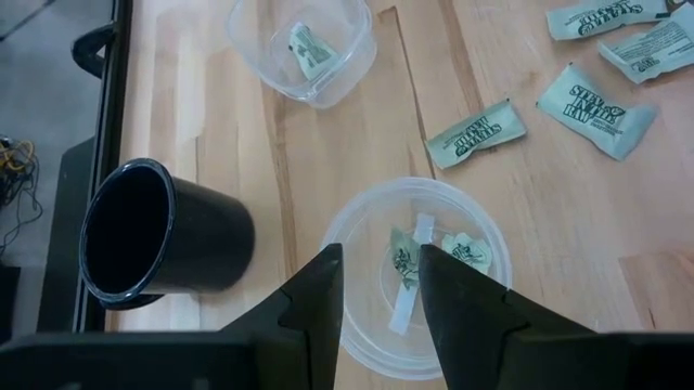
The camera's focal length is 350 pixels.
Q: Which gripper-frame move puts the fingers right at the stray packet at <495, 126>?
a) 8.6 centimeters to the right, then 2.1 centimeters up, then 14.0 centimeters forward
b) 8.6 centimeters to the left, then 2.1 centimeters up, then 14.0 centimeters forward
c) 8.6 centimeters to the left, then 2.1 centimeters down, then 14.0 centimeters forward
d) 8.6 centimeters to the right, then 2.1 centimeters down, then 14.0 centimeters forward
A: a
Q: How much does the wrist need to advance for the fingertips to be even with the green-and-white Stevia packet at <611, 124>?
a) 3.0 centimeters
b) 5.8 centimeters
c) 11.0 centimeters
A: c
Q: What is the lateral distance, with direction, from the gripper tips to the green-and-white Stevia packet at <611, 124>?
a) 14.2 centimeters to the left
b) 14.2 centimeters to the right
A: b
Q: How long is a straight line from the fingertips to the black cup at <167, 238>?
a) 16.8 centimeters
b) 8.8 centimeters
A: a
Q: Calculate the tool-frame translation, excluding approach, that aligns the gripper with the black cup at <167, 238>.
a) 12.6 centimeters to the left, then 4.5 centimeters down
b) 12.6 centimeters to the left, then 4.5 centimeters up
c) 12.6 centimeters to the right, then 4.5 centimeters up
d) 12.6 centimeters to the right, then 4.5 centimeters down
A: a
